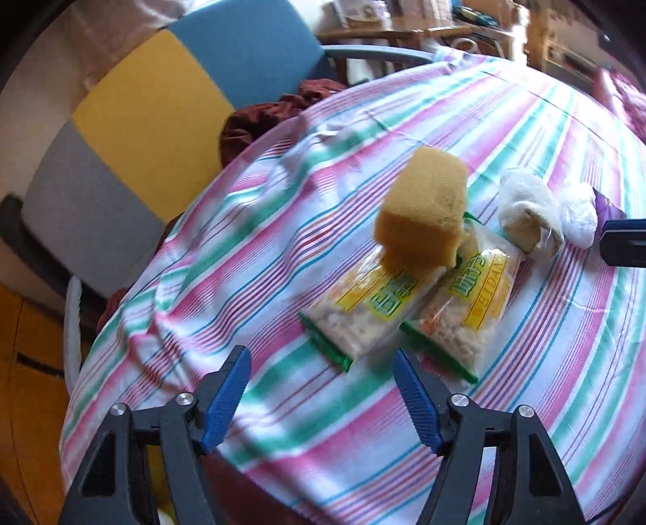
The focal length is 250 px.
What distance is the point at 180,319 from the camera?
0.218 metres

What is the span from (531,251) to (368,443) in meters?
0.173

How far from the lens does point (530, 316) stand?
12.9 centimetres

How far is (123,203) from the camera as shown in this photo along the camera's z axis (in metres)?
0.531

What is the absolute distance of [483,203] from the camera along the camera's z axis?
17.7 cm

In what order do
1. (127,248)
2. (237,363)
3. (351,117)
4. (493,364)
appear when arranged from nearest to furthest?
(237,363) < (493,364) < (351,117) < (127,248)

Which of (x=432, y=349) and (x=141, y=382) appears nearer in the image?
(x=432, y=349)

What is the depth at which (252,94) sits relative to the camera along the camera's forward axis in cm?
55.2

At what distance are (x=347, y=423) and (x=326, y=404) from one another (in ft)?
0.063

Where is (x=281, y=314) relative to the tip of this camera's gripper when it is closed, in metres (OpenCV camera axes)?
(-0.029, -0.011, 0.053)

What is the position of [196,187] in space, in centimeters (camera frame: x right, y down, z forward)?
(-37.9, -28.9, 64.6)

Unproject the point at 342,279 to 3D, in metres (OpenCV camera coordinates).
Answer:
(0.014, -0.002, 0.166)

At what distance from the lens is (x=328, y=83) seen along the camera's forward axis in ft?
1.608

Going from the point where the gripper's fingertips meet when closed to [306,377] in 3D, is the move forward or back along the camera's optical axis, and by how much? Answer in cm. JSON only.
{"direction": "forward", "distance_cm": 2.9}

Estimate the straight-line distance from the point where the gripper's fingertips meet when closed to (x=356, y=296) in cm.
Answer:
4.2

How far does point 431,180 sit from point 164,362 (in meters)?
0.264

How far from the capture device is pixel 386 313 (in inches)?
5.67

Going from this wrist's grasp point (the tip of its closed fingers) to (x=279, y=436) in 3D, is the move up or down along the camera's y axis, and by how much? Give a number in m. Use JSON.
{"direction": "down", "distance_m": 0.073}

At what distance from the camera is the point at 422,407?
0.075 meters

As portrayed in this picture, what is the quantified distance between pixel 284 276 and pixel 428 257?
4.38 inches

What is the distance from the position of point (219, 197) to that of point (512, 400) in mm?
369

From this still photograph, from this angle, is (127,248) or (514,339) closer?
(514,339)

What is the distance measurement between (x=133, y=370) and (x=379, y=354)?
27.9 cm

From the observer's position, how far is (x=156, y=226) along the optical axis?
25.12 inches

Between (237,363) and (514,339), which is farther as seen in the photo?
(514,339)

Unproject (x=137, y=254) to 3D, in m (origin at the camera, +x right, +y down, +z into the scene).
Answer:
(-0.599, -0.092, 0.641)

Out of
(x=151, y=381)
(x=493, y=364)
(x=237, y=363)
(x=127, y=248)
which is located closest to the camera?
(x=237, y=363)
